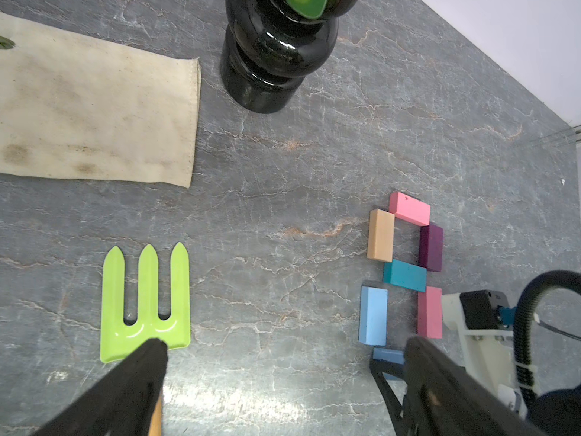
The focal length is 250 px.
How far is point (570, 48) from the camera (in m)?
0.470
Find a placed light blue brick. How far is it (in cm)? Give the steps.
Location: (372, 308)
Endpoints: (359, 315), (386, 316)
Apparent size = √((386 − 359)² + (316 − 315)²) = 27 px
Actual size ≈ 3.3 cm
Distance from the camera = focal length × actual size / apparent size = 250 × 3.3 / 27 = 30.6 cm
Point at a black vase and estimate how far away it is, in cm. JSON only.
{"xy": [278, 46], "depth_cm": 20.8}
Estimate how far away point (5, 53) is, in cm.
20.8
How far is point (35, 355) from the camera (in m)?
0.194
